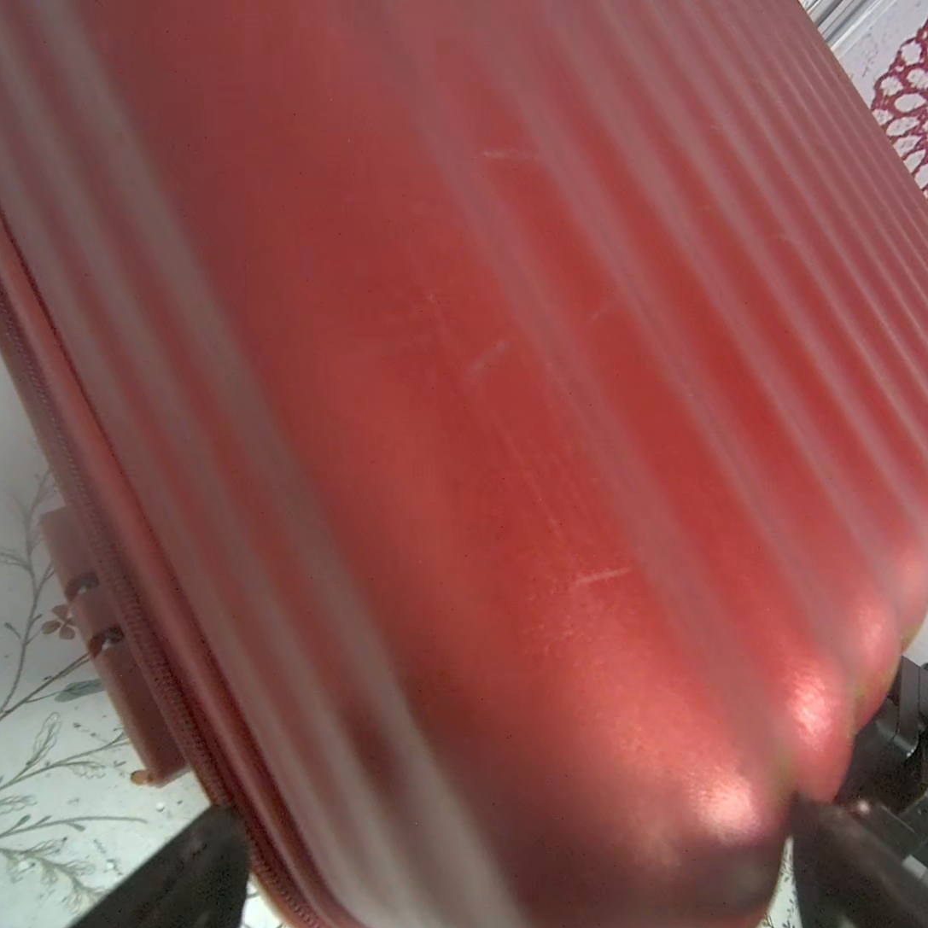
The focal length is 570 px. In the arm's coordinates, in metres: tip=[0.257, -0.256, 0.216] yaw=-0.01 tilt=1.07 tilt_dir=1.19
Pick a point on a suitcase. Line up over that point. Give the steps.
Suitcase: at (518, 364)
Spot straight below the gripper: (534, 831)
Gap right in the image ≈ -0.025 m
Gap up in the image ≈ 0.058 m
Image right, in the arm's axes = (cos(yaw), sin(yaw)) = (cos(-0.01), sin(-0.01)) = (1.000, -0.010)
Image up, in the arm's axes = (-sin(yaw), cos(yaw)) = (0.010, 1.000)
Move = gap right · image right + gap up · image up = -0.025 · (1.000, -0.010) + 0.058 · (0.010, 1.000) = (-0.024, 0.058) m
Target = tip + move = (0.257, -0.256) + (-0.024, 0.058) = (0.233, -0.198) m
Distance to move = √((-0.024)² + 0.058²) = 0.063 m
Lined up before moving (within 0.02 m)? 0.063 ≥ 0.02, so no
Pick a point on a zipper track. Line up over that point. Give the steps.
Zipper track: at (6, 332)
Spot straight below the gripper: (534, 831)
Gap right in the image ≈ -0.095 m
Gap up in the image ≈ 0.071 m
Image right, in the arm's axes = (cos(yaw), sin(yaw)) = (cos(-0.01), sin(-0.01)) = (1.000, -0.010)
Image up, in the arm's axes = (-sin(yaw), cos(yaw)) = (0.010, 1.000)
Move = gap right · image right + gap up · image up = -0.095 · (1.000, -0.010) + 0.071 · (0.010, 1.000) = (-0.094, 0.072) m
Target = tip + move = (0.257, -0.256) + (-0.094, 0.072) = (0.163, -0.184) m
Distance to move = √((-0.094)² + 0.072²) = 0.118 m
Lined up before moving (within 0.02 m)? 0.118 ≥ 0.02, so no
